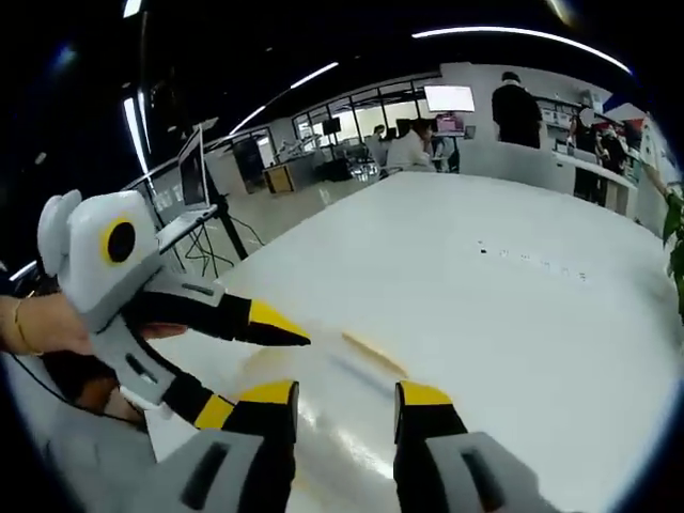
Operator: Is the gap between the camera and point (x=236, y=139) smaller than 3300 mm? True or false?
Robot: False
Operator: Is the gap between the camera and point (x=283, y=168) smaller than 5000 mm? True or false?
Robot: True
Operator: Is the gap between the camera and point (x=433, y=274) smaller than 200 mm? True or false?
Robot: False
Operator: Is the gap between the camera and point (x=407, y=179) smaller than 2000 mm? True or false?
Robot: True
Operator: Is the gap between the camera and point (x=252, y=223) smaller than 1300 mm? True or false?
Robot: False
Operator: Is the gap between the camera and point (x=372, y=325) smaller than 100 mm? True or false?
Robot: False
